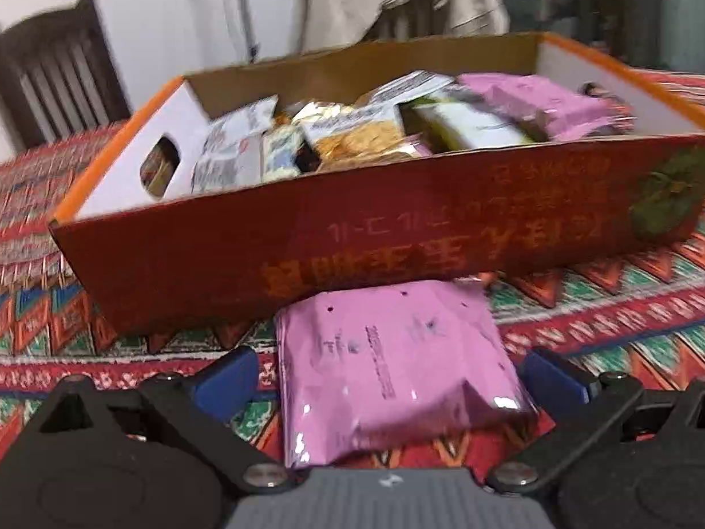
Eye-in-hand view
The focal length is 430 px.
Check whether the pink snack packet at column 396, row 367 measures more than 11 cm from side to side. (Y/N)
N
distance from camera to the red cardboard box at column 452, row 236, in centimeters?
roughly 16.8 cm
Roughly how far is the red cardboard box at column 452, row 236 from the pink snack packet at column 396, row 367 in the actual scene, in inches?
roughly 2.3 in
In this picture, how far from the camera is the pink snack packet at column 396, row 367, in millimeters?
roughly 134 mm
